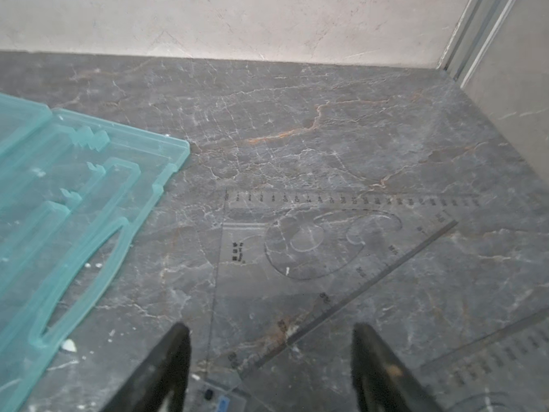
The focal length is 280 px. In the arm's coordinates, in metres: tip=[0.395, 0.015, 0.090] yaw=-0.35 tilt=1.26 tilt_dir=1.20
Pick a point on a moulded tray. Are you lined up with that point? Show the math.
Moulded tray: pixel (46, 182)
Going straight down, the gripper lands at: (266, 387)
Gap right in the picture: about -0.184 m
Gap up in the picture: about 0.125 m
Picture right, in the arm's axes = (cos(yaw), sin(yaw)) = (cos(-0.35), sin(-0.35)) = (0.939, -0.343)
Picture up, in the arm's axes = (-sin(yaw), cos(yaw)) = (0.343, 0.939)
Move = gap right * picture right + gap up * picture up = -0.184 * (0.939, -0.343) + 0.125 * (0.343, 0.939) = (-0.130, 0.180) m
New position = tip + move = (0.395, 0.015) + (-0.130, 0.180) = (0.265, 0.195) m
Length of the move = sqrt((-0.130)^2 + 0.180^2) = 0.222 m
Lined up (within 0.02 m)? 0.222 >= 0.02, so no
